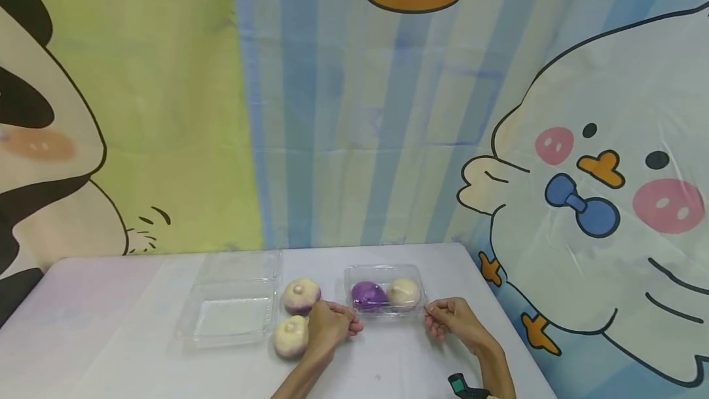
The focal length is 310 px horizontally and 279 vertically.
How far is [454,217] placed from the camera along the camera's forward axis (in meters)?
0.832

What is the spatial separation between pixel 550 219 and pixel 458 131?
277mm

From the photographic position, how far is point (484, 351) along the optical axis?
0.523 meters

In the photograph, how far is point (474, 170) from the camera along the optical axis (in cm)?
73.4

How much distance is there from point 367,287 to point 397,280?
71 millimetres

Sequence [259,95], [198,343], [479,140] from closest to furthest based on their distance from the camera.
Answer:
[259,95] → [198,343] → [479,140]

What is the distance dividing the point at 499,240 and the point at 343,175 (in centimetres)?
45.0

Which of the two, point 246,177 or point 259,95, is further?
point 246,177

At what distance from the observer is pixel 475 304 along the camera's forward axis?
72.0cm

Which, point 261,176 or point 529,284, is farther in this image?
point 529,284

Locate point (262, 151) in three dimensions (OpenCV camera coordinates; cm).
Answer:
(-17.5, -10.1, 58.2)

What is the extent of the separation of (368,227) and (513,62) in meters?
0.506

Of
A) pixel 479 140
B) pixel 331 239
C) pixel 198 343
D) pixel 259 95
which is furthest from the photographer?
pixel 331 239

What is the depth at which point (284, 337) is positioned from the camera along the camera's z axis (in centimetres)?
56.2

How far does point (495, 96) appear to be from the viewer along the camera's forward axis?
0.622 m

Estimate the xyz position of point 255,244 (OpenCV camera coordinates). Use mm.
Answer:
(-244, 123, 767)

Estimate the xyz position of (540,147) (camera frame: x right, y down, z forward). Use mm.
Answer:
(402, -125, 652)

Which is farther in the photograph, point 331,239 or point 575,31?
point 331,239

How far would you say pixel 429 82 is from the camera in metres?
0.572

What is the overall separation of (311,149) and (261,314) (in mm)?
383

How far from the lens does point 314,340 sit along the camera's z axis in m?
0.496

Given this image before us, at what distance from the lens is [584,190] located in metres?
0.555

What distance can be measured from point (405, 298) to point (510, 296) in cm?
28.4
